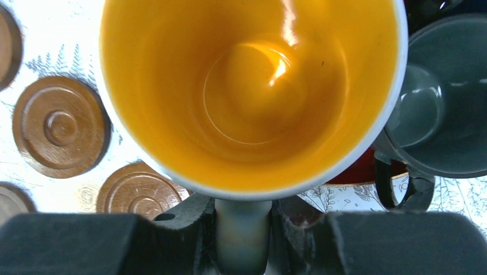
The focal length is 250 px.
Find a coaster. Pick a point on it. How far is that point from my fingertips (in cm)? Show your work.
Where the fingertips would meet: pixel (244, 170), depth: about 14.9 cm
Coaster: pixel (61, 122), depth: about 26.4 cm
Ahead = object depth - fingertip depth = 26.4 - 14.9 = 11.5 cm
Right of the fingertips: about -19.7 cm
Down from the fingertips: about -3.7 cm
Distance = sqrt(ahead^2 + right^2 + down^2) = sqrt(11.5^2 + (-19.7)^2 + (-3.7)^2) = 23.1 cm
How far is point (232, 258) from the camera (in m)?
0.091
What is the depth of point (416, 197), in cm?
15.7
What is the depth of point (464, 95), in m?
0.186
